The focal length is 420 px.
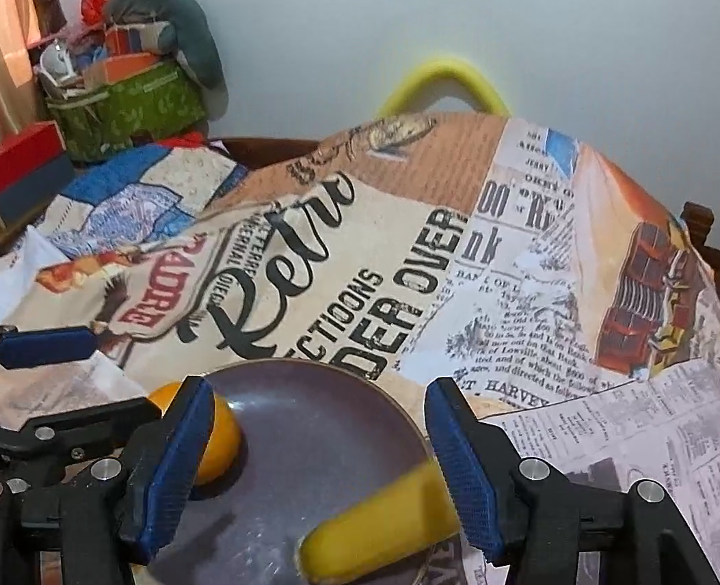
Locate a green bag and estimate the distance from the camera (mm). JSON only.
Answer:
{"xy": [124, 104], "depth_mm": 1213}

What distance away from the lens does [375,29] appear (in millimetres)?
1198

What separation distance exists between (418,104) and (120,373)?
4.279 ft

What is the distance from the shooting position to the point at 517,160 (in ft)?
1.638

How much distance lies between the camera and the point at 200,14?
1.256 m

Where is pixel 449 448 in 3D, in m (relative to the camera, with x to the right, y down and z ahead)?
(0.023, 0.039, 0.099)

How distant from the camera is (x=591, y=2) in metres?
0.890

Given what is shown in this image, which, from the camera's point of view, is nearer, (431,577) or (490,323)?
(431,577)

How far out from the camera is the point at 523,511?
0.070 m

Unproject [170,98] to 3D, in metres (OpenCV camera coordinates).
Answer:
(-0.714, -0.750, 1.389)

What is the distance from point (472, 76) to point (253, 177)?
907 millimetres

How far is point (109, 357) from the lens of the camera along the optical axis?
11.26 inches

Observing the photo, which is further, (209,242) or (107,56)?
(107,56)

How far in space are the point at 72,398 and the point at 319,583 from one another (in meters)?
0.225

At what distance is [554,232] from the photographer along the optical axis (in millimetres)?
427

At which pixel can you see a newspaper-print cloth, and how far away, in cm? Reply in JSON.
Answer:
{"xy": [398, 268], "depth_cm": 40.1}

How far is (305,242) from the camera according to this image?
42.6cm

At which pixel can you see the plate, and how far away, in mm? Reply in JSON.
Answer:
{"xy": [316, 412], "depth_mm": 263}

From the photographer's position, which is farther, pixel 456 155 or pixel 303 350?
pixel 456 155

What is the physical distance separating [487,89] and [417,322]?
1143mm
